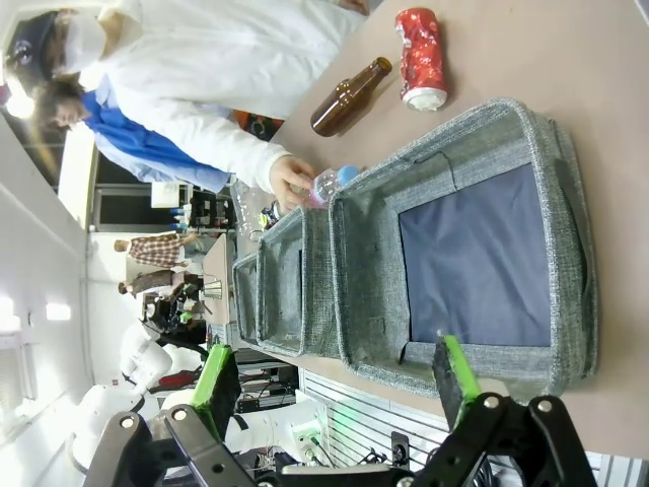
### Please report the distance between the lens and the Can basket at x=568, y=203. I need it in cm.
~21 cm

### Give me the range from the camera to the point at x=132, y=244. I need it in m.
~4.85 m

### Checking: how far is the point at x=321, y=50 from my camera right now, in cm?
~68 cm

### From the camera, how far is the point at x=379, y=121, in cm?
~51 cm

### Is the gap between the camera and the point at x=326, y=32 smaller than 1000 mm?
yes

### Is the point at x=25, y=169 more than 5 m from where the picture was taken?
no

